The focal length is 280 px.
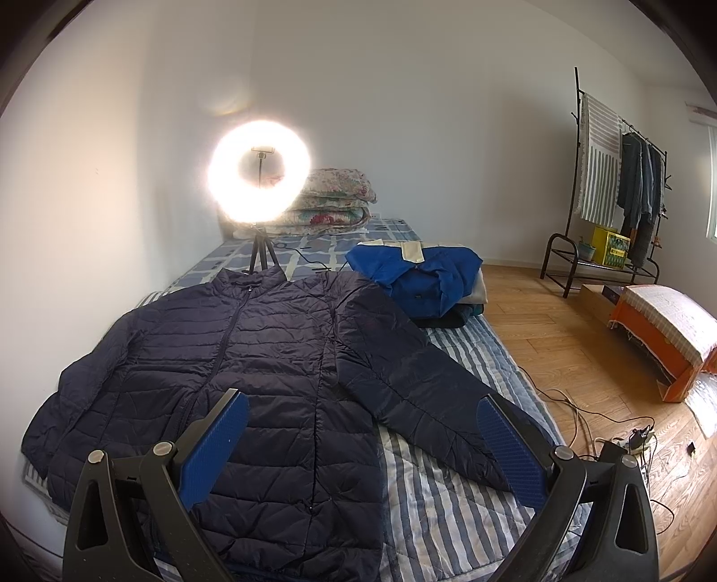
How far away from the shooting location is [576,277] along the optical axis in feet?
5.657

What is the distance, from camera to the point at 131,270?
1.968 ft

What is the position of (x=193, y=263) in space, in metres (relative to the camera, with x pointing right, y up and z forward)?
(-0.680, 0.178, 0.986)

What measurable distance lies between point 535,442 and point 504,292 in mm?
1680

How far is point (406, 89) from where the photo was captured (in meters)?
1.333

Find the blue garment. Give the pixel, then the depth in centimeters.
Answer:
(417, 273), 60.4 centimeters

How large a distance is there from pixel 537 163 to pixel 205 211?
2.174 m

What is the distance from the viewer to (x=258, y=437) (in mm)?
319

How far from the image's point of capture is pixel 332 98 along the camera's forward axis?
4.463 feet

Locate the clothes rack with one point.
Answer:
(619, 179)

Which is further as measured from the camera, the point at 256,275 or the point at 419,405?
the point at 256,275

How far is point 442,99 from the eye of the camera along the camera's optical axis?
4.452 feet

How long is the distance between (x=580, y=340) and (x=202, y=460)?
1566mm

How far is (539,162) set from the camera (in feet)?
5.021

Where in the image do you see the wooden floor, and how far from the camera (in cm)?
(560, 340), 107.7 cm

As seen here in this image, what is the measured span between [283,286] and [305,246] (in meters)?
0.471

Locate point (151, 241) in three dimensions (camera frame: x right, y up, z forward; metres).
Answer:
(-0.664, 0.209, 0.686)

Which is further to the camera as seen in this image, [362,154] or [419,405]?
[362,154]

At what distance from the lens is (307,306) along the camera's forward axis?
0.613m
